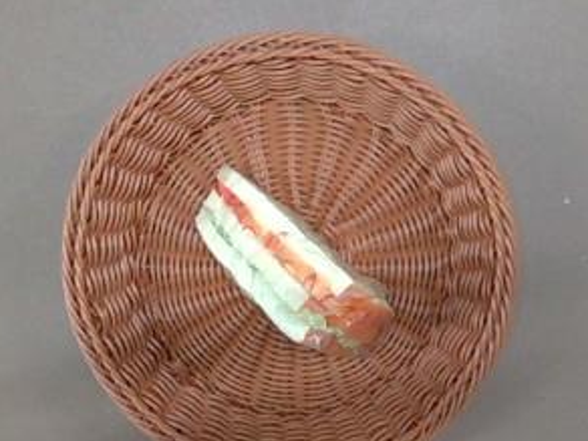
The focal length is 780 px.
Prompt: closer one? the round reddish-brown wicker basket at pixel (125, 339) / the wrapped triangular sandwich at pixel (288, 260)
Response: wrapped triangular sandwich

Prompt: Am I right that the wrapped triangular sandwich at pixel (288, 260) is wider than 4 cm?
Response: Yes

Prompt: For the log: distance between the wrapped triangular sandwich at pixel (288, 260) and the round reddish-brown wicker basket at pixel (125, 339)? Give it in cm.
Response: 15.2

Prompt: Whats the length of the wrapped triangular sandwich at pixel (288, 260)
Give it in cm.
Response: 14.0

